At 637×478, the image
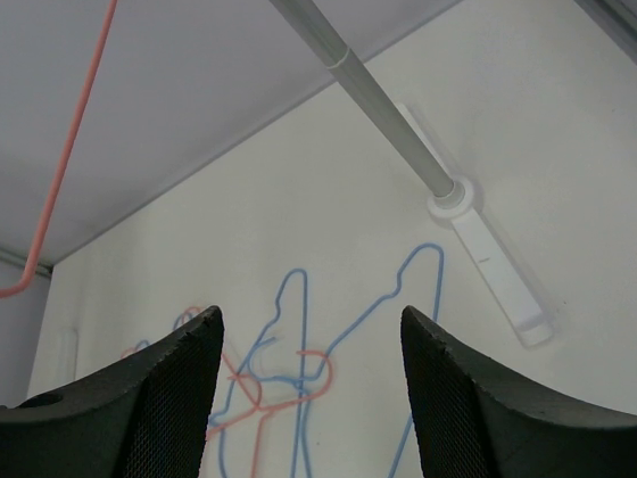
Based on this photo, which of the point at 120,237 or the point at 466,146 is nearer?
the point at 466,146

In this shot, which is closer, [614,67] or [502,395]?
[502,395]

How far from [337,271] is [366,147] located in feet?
0.637

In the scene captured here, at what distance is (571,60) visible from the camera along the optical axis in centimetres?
52.8

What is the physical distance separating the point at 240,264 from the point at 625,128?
516 mm

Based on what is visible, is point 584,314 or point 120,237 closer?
point 584,314

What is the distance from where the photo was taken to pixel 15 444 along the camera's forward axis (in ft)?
0.151

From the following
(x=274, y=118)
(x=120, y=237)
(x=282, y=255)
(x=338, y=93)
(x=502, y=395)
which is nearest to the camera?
(x=502, y=395)

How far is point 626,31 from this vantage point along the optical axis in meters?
0.510

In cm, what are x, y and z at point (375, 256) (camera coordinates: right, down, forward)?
(7.2, 2.2, 55.6)

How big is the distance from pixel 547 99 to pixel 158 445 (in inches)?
22.35

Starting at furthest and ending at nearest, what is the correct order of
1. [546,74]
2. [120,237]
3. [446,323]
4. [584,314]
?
[120,237] → [546,74] → [446,323] → [584,314]

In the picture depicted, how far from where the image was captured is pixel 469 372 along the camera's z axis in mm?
89

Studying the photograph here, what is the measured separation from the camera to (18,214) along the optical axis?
36.72 inches

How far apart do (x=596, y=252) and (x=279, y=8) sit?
355 mm

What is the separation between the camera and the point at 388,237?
55.8 cm

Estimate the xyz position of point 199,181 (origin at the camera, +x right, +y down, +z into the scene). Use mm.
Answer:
(-227, -109, 856)

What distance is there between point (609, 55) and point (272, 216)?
0.477 m

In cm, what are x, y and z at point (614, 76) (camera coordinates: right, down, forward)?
(32.6, -17.8, 48.9)

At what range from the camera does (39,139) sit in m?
0.798

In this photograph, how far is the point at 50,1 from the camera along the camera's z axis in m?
0.627

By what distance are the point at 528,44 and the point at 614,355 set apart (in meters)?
0.403

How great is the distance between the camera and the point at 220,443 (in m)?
0.555
